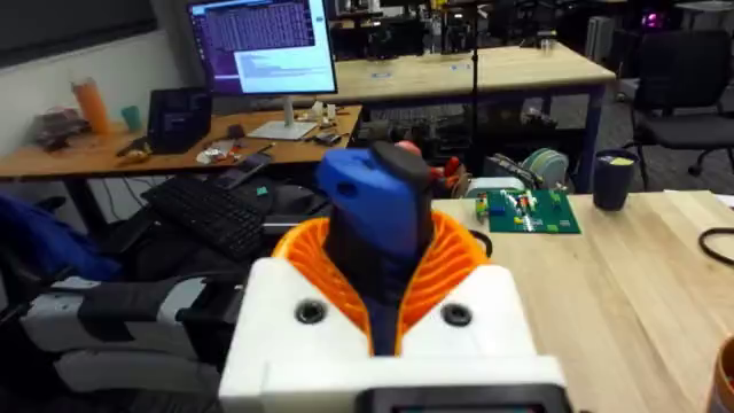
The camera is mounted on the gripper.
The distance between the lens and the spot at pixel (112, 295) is 0.410 m.
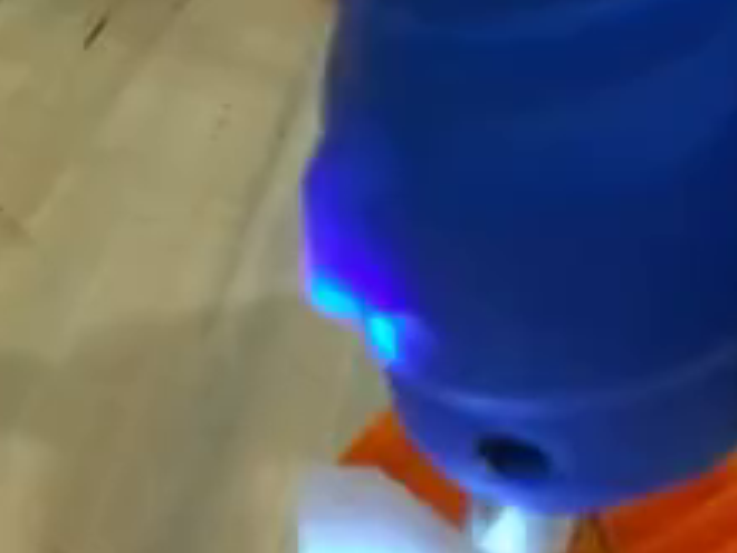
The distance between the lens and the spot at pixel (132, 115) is 0.571 m.
